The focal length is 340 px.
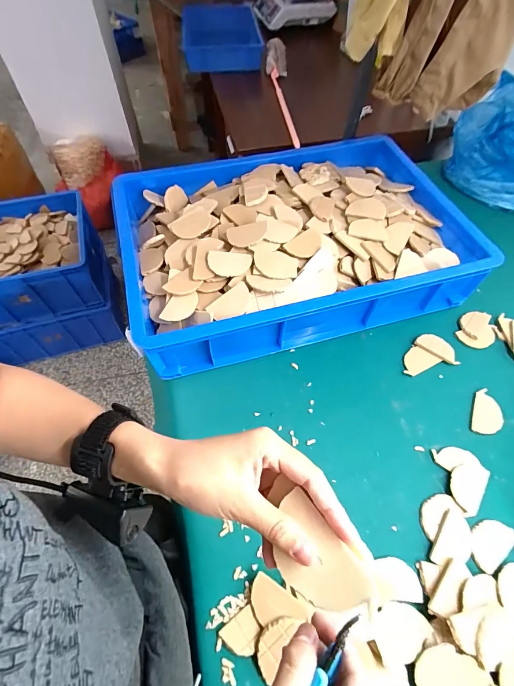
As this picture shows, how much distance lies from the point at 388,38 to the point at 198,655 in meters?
0.844

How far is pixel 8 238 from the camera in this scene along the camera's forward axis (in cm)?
123.4

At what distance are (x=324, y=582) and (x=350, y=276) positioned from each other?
0.479 m

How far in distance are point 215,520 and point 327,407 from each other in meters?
0.236

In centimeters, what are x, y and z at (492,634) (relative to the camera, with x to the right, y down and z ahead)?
(26.0, 32.2, 37.7)

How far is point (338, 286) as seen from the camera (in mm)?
549

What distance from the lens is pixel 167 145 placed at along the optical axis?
2404 mm

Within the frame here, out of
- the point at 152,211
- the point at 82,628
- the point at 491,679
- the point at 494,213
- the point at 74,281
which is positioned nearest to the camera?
the point at 82,628

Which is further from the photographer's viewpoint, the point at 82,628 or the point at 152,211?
the point at 152,211

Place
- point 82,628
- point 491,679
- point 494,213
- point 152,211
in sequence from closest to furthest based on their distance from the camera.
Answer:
point 82,628
point 491,679
point 152,211
point 494,213

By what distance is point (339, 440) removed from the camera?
0.526m

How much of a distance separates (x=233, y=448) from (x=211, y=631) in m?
0.314

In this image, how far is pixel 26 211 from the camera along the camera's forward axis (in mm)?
1309

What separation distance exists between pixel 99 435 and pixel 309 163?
702 millimetres

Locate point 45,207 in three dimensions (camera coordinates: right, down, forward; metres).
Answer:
(-0.806, -0.516, 1.309)

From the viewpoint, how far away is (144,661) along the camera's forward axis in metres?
0.283

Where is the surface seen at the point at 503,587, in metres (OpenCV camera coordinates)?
(0.296, 0.293, 0.409)

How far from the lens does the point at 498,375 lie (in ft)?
1.900

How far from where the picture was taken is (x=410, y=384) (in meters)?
0.574

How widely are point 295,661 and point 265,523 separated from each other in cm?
7.0

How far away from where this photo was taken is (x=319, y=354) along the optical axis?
0.599 m

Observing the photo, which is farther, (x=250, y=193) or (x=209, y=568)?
(x=250, y=193)

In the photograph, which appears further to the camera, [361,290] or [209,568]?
[361,290]
